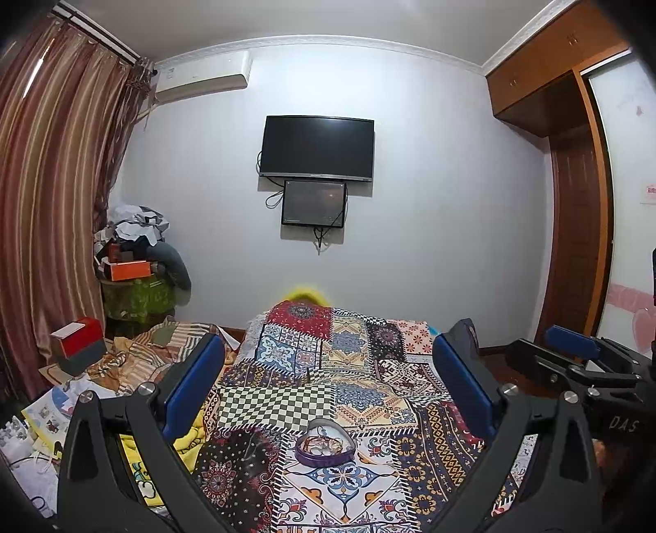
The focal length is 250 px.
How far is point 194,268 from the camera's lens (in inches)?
66.35

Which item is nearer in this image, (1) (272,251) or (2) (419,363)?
(2) (419,363)

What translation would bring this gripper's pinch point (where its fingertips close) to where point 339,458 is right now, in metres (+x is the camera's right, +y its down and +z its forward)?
(0.018, 0.286, 0.195)

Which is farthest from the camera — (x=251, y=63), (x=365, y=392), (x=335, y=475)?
(x=251, y=63)

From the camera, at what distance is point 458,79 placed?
146.5cm

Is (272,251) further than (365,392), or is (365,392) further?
(272,251)

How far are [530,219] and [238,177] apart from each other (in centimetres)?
237.3

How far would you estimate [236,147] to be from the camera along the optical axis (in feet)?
5.140

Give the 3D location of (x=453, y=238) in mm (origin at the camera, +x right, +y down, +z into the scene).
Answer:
(901, -189, 1656)

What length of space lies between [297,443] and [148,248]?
1.545 m

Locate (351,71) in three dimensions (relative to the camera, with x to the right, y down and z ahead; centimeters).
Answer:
(17.3, -144.9, 147.8)

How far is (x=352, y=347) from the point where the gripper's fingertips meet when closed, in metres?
0.790

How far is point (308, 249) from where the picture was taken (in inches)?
65.97

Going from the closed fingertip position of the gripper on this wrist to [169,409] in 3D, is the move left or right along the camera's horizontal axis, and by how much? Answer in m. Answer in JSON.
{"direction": "left", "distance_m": 0.056}

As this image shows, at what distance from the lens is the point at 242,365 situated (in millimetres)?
677

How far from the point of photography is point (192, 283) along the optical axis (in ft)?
5.582

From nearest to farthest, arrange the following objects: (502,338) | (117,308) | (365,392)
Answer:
(365,392) → (117,308) → (502,338)

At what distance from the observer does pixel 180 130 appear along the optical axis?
5.037 ft

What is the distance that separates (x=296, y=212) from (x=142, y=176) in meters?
1.399

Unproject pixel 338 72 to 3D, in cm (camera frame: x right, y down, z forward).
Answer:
(7.4, -143.2, 148.1)

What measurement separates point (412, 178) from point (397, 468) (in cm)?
165.4

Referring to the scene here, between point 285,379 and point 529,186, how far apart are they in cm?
231.2

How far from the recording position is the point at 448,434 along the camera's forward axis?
38.4 centimetres

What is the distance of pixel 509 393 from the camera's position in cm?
6.5

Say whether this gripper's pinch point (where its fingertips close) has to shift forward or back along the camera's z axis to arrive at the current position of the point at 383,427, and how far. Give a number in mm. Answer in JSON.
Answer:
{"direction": "forward", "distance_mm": 277}

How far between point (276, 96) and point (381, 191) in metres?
1.043

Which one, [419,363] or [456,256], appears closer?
[419,363]
